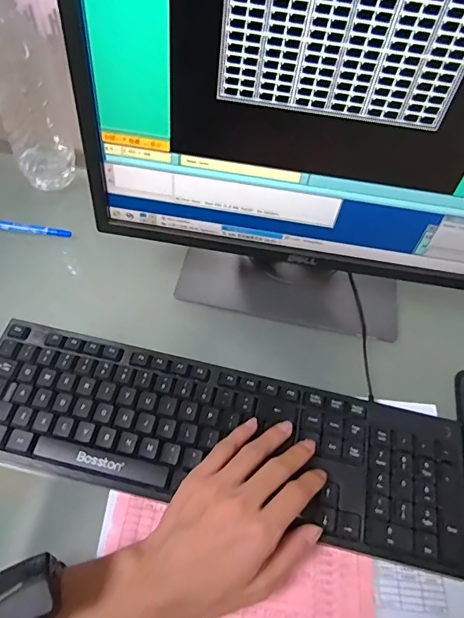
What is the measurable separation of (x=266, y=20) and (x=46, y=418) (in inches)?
13.75

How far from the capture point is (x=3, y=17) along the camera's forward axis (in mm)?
419

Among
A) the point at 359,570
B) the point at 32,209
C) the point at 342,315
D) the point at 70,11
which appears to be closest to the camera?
the point at 70,11

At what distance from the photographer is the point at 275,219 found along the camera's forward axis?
400 millimetres

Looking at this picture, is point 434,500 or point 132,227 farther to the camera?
point 132,227

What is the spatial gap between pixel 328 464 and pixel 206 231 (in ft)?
0.768

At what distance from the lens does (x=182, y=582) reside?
0.299m

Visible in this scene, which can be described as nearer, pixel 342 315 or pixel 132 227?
pixel 132 227

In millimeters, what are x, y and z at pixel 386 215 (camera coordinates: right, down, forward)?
(133, -81, 385)

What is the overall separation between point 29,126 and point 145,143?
10.44 inches

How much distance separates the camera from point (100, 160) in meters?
0.374

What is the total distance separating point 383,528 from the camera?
361mm

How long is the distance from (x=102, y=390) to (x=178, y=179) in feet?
0.653

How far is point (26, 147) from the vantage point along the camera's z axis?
55.0cm

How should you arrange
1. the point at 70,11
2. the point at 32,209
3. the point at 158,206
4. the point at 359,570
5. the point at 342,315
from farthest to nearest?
1. the point at 32,209
2. the point at 342,315
3. the point at 158,206
4. the point at 359,570
5. the point at 70,11

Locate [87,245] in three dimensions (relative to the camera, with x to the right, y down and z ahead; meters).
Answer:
(-0.202, -0.089, 0.612)

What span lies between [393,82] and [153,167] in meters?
0.194

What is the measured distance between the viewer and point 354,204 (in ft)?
1.246

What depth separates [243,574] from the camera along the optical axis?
0.305 m

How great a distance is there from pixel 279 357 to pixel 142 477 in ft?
0.614

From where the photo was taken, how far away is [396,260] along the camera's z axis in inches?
16.43

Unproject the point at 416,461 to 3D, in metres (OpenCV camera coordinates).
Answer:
(0.157, 0.130, 0.389)

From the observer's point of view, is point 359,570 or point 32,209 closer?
point 359,570
